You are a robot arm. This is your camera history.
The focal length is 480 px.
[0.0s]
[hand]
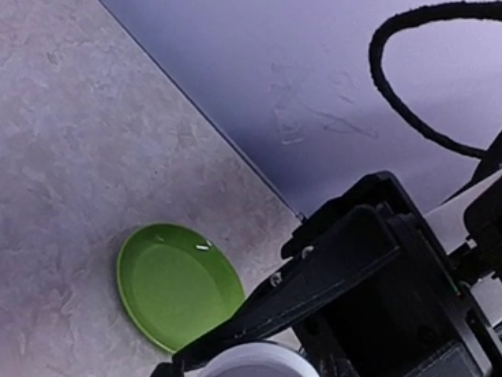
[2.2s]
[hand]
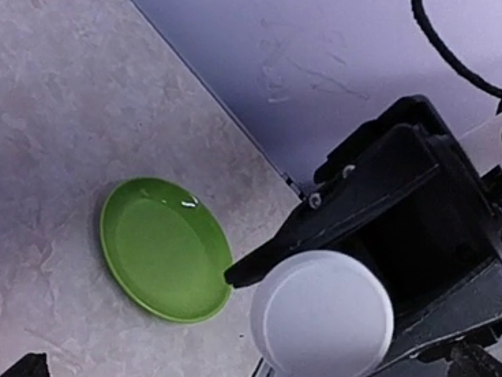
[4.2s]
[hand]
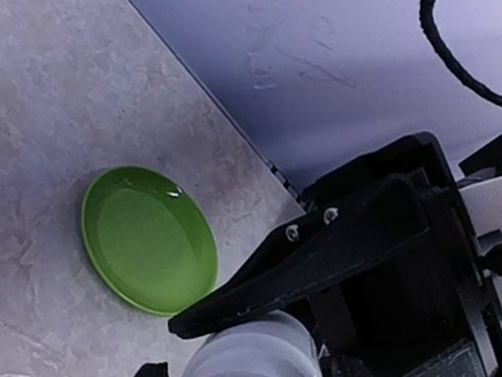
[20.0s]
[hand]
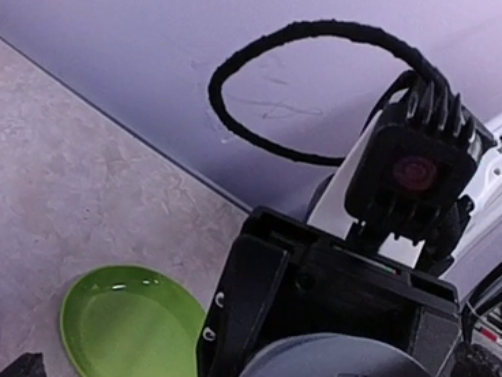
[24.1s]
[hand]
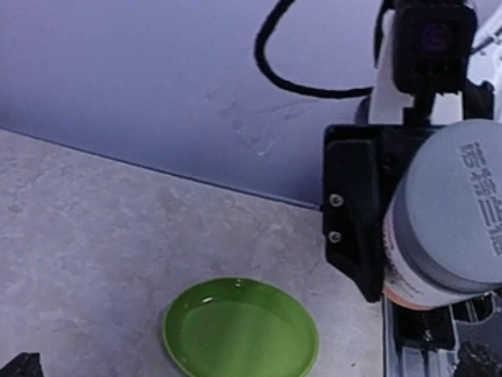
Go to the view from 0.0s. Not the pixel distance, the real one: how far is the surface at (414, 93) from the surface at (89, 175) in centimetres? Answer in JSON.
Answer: {"estimate_cm": 45.3}
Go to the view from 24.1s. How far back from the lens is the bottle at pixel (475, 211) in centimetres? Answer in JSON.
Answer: {"estimate_cm": 12.7}
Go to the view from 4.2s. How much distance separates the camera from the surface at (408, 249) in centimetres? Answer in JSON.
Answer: {"estimate_cm": 14.0}
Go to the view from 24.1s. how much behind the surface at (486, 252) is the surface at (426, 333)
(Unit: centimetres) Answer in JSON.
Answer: {"estimate_cm": 36.0}
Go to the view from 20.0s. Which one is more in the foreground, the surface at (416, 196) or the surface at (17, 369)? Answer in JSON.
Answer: {"estimate": "surface at (17, 369)"}
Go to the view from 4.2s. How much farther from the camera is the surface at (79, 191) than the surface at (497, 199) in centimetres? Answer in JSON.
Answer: {"estimate_cm": 27.2}
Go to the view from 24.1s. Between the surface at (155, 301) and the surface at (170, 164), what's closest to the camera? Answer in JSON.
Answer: {"estimate": "surface at (155, 301)"}
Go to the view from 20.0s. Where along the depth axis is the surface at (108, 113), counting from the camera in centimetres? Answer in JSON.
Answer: {"estimate_cm": 73.9}
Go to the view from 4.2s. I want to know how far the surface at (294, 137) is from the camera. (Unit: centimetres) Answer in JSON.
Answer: {"estimate_cm": 74.2}
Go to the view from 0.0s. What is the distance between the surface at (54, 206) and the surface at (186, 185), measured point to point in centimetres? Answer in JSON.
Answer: {"estimate_cm": 18.7}
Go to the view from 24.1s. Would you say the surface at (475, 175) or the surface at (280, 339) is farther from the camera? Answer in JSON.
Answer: {"estimate": "surface at (280, 339)"}
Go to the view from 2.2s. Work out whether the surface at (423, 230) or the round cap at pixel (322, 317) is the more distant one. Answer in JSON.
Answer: {"estimate": "surface at (423, 230)"}
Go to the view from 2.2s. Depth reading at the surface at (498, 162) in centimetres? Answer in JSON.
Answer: {"estimate_cm": 16.5}
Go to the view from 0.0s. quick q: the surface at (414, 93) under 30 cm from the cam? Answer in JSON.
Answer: {"estimate": false}
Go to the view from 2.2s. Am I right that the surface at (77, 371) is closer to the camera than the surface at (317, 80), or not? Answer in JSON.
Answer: {"estimate": true}
